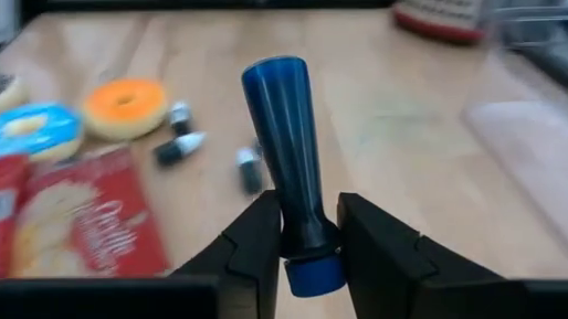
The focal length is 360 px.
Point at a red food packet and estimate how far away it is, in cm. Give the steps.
Pixel: (87, 235)
Edges: (22, 212), (151, 212)
Span in the image = 151 - 22 = 129 px
Actual span: about 9.0 cm
Depth = focal length * actual span / span in the image = 360 * 9.0 / 129 = 25.1 cm
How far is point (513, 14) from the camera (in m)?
0.363
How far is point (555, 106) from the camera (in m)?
0.407
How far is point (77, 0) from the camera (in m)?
0.575
